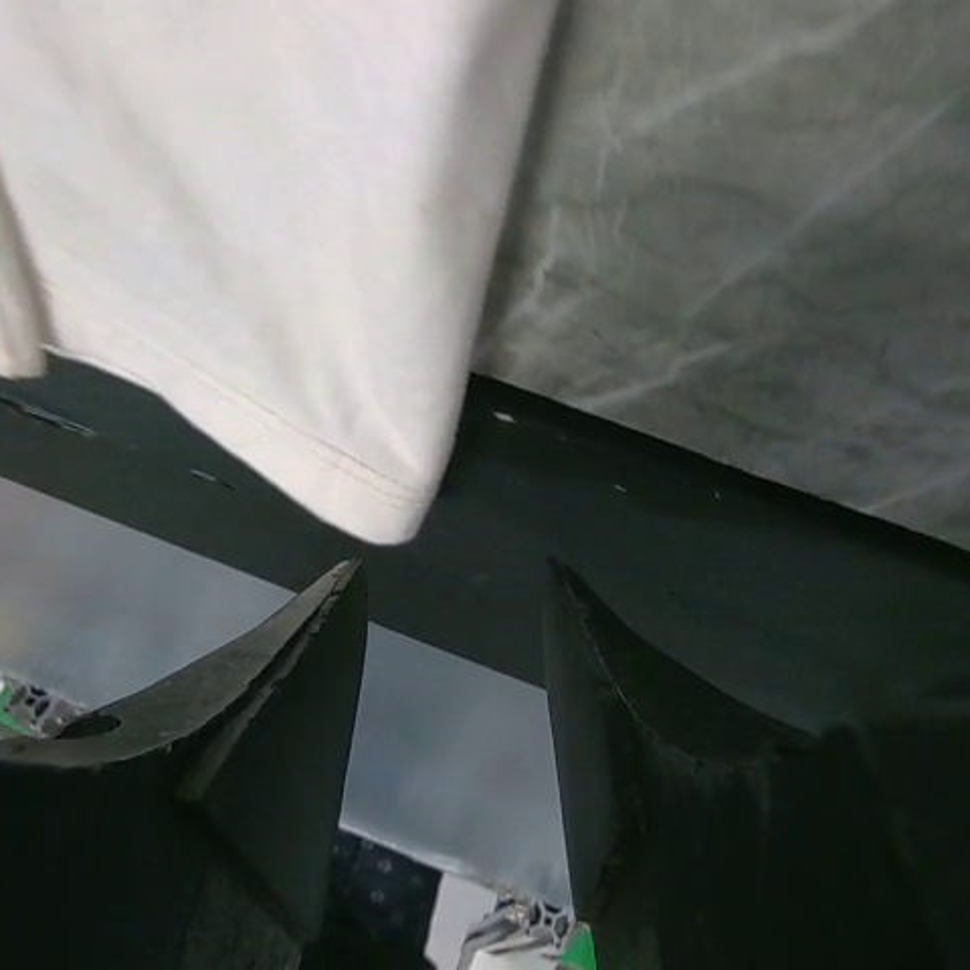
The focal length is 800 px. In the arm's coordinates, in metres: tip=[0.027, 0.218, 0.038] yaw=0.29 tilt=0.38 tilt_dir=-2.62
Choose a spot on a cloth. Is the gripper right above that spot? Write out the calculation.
Cloth: at (233, 203)
Going straight down, the gripper lands at: (506, 465)
Gap right in the image ≈ -0.048 m
Gap up in the image ≈ 0.052 m
Image right, in the arm's axes = (cos(yaw), sin(yaw)) = (cos(0.29), sin(0.29)) = (0.958, 0.286)
Image up, in the arm's axes = (-sin(yaw), cos(yaw)) = (-0.286, 0.958)
Move = gap right × image right + gap up × image up = -0.048 × (0.958, 0.286) + 0.052 × (-0.286, 0.958) = (-0.061, 0.036) m
New position = tip + move = (0.027, 0.218) + (-0.061, 0.036) = (-0.034, 0.254) m
Distance to move = √((-0.061)² + 0.036²) = 0.071 m
Lined up (within 0.02 m)? 0.071 ≥ 0.02, so no
